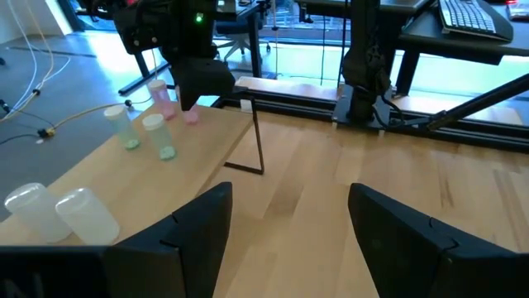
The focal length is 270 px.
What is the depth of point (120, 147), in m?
0.398
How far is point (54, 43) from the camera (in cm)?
385.2
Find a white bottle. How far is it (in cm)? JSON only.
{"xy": [30, 202], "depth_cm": 25.1}
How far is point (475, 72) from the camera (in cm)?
230.1
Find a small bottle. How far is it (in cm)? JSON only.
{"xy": [153, 121], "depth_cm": 33.6}
